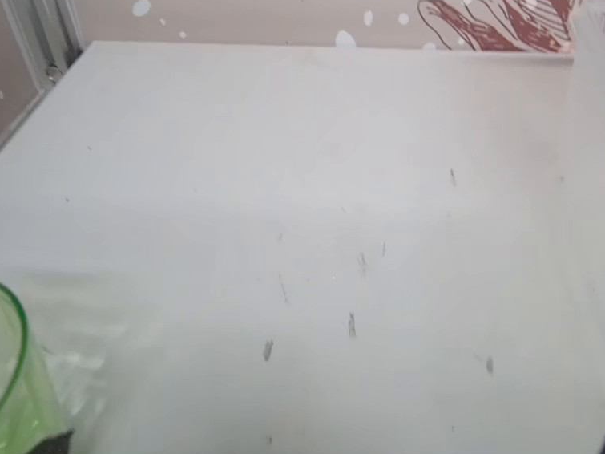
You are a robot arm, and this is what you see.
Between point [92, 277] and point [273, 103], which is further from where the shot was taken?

Point [273, 103], it's more distant.

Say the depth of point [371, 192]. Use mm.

Point [371, 192] sits about 319mm away.

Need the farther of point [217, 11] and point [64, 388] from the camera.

It would be point [217, 11].

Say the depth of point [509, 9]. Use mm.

It's about 434mm away.

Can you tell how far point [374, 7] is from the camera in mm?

Roughly 448mm.

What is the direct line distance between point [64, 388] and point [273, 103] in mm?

Best guess: 217mm.

